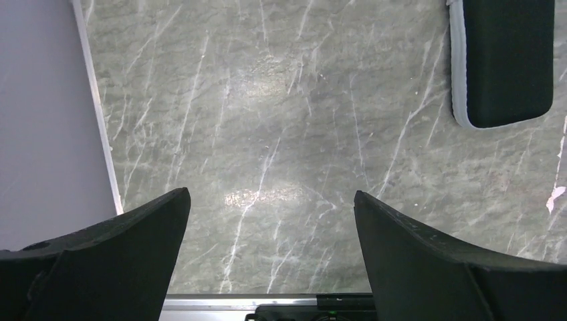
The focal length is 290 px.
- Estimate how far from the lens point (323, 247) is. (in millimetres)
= 352
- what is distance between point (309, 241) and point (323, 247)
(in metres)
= 0.019
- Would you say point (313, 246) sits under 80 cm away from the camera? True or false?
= true
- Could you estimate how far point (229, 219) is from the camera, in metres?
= 0.351
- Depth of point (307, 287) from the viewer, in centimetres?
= 36.8
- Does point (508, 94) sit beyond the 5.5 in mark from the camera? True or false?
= true
